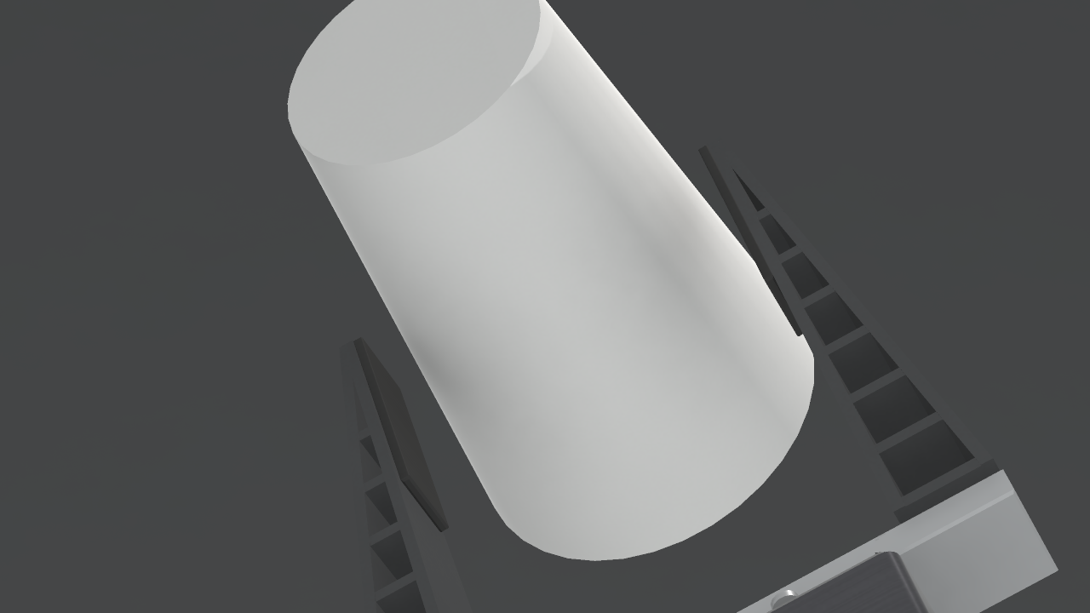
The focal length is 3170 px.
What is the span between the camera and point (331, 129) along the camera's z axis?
596 mm

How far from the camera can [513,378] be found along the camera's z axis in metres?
0.618

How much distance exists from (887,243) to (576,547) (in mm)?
1618

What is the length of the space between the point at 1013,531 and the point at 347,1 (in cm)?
200.1

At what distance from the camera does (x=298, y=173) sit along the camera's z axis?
7.605ft

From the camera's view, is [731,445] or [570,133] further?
[731,445]

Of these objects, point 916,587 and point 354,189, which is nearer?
point 916,587

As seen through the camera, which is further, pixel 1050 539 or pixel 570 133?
pixel 1050 539

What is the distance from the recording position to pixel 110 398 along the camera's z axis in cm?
211.5

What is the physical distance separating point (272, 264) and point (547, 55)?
5.422 feet

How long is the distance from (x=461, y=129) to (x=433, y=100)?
0.47 inches

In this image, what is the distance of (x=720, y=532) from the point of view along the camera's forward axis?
201.0cm

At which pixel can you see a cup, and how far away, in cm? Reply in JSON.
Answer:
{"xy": [550, 273], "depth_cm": 60.2}

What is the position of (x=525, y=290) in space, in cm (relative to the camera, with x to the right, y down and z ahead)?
(-0.4, -0.3, 60.3)

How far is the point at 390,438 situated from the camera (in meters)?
0.606

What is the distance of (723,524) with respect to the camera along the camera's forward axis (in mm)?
2016

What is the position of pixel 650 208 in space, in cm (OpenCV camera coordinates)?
(2.0, -1.9, 61.3)

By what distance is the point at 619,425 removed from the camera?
0.625 meters
